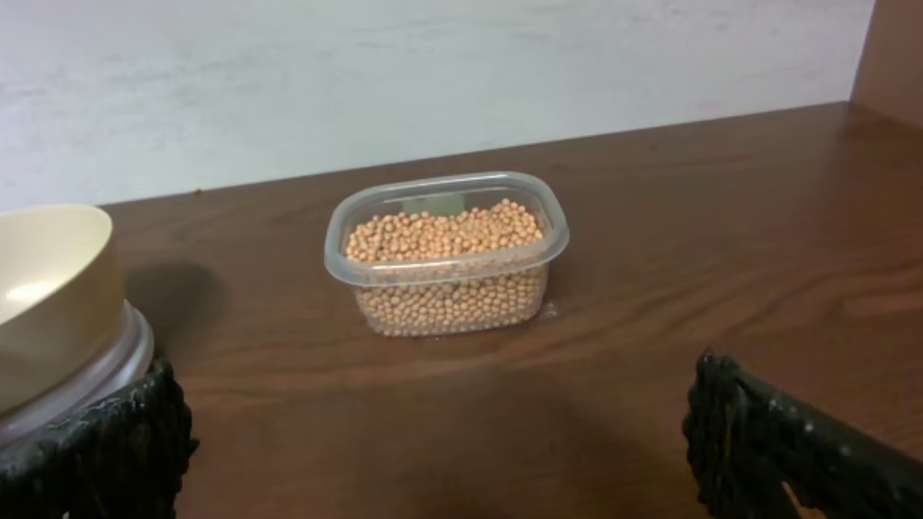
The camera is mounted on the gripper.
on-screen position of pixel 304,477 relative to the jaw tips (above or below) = Below.
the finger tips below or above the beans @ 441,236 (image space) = Below.
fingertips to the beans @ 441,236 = 273 mm.
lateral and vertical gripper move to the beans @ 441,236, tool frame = Right by 7 mm; down by 83 mm.
